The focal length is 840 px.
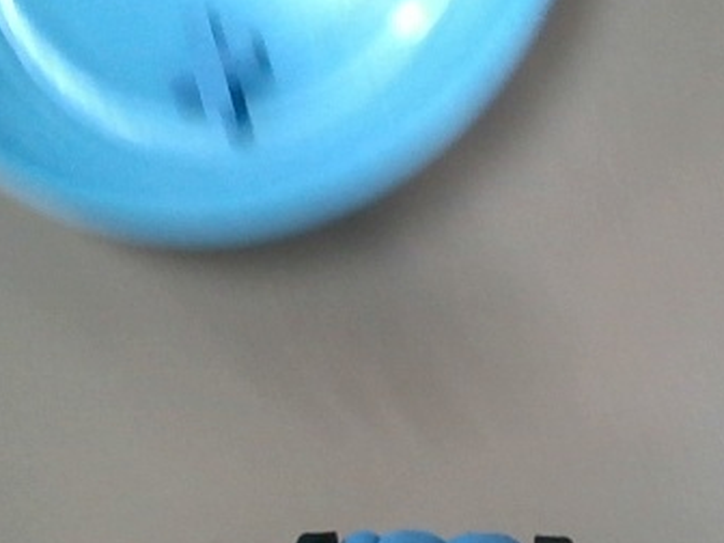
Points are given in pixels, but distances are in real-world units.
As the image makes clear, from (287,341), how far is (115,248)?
2.25 inches

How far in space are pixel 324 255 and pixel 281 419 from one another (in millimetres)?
48

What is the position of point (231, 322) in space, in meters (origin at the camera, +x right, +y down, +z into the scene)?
(-0.036, 0.015, 0.244)

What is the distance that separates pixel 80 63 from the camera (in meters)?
0.249

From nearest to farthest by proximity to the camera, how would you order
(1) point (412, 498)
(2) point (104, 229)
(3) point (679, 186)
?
(3) point (679, 186) < (1) point (412, 498) < (2) point (104, 229)

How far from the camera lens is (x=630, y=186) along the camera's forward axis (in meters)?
0.216

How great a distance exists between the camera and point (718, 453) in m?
0.212

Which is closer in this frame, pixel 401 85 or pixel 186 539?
pixel 401 85

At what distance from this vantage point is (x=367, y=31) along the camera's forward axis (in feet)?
0.744

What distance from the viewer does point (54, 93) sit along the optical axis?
25.0 centimetres

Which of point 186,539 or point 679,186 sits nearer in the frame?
point 679,186

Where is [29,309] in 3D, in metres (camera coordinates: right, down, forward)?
(-0.096, 0.011, 0.260)

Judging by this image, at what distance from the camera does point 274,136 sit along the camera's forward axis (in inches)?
9.12

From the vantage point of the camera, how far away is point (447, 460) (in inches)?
9.05

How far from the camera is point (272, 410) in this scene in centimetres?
24.2

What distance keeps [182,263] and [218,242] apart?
0.042 feet

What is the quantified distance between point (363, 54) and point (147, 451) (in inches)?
5.07

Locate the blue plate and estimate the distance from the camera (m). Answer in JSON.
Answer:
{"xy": [500, 29], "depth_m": 0.201}
